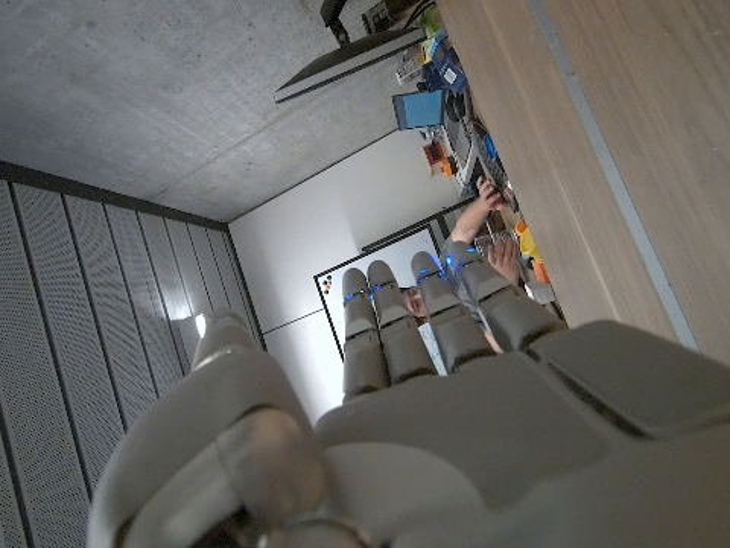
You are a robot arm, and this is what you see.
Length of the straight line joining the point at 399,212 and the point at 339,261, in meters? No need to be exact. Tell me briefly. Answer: About 0.5 metres apart.
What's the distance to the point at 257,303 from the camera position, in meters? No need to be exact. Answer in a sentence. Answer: It's 2.6 metres away.
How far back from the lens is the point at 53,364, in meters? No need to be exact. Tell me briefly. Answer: Somewhere near 1.2 metres.
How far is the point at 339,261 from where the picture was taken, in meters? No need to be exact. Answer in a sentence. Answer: It's 2.5 metres away.
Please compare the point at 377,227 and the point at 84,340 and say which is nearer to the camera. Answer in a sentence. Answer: The point at 84,340 is nearer the lens.
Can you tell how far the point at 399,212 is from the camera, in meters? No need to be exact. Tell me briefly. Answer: Close to 2.4 metres.
